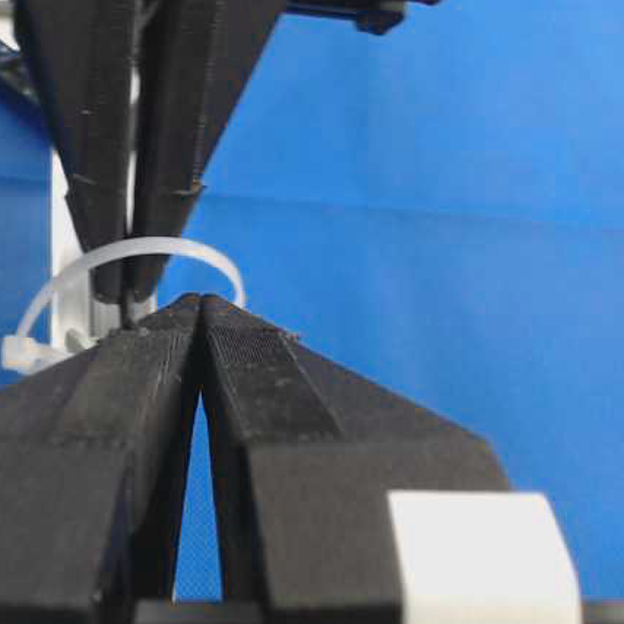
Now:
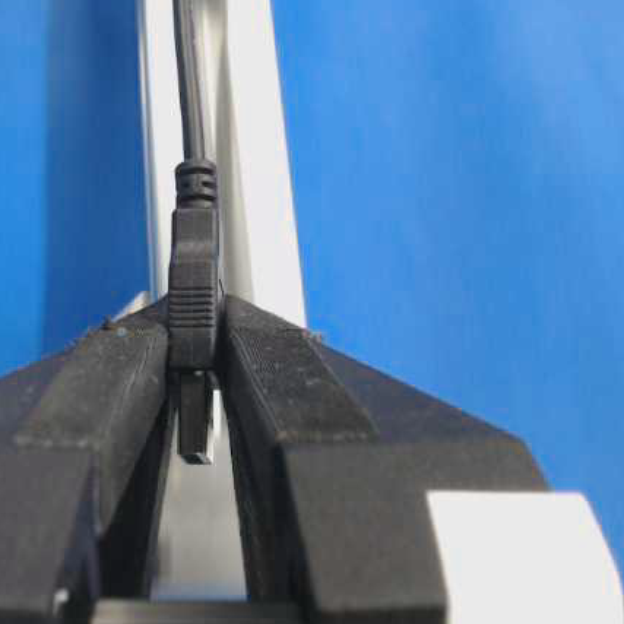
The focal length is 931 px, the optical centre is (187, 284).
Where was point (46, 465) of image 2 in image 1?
on the gripper
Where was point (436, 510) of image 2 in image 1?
on the gripper
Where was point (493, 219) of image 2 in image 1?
out of view
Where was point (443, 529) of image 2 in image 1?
on the gripper
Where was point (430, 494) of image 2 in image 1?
on the gripper
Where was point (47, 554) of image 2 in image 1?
on the gripper
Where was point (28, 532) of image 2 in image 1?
on the gripper
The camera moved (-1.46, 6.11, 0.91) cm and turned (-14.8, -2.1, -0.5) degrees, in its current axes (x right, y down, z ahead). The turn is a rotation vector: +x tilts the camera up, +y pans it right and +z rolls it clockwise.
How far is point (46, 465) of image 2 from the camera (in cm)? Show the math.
Match in image 1: it moves with the camera, so can't triangulate
Estimated depth ≈ 7.2 cm
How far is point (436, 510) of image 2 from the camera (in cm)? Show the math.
Match in image 1: it moves with the camera, so can't triangulate
Estimated depth ≈ 6.7 cm
